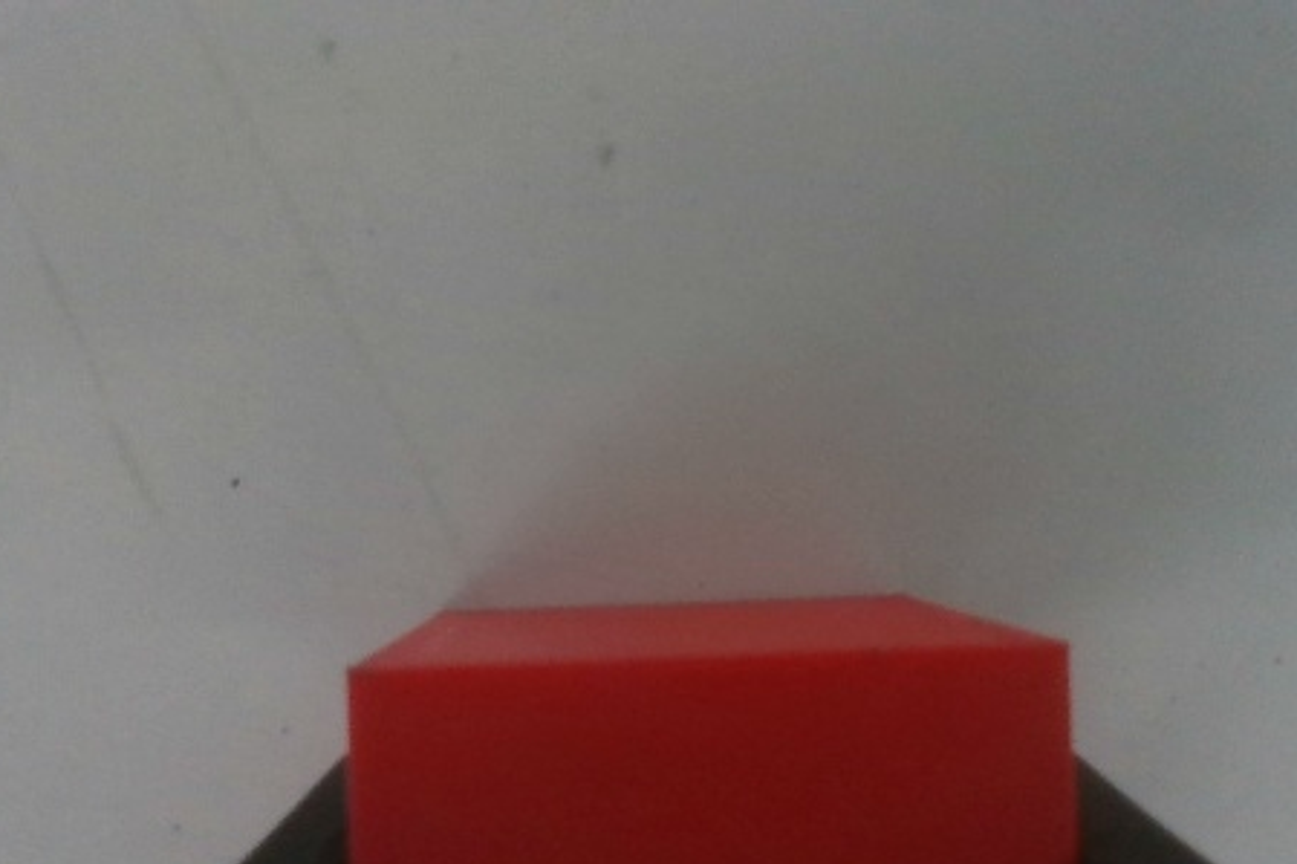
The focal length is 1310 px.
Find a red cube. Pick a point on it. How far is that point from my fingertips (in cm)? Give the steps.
Where the fingertips would meet: at (698, 861), depth ≈ 11.9 cm
Red cube: at (714, 810), depth ≈ 9.4 cm
Ahead = object depth - fingertip depth = 9.4 - 11.9 = -2.5 cm
Right of the fingertips ≈ 0.0 cm
Down from the fingertips ≈ -1.0 cm
Straight-line distance = √(ahead² + right² + down²) = √((-2.5)² + 0.0² + (-1.0)²) = 2.7 cm
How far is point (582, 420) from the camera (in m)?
0.145
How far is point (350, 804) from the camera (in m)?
0.095
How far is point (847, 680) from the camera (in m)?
0.097
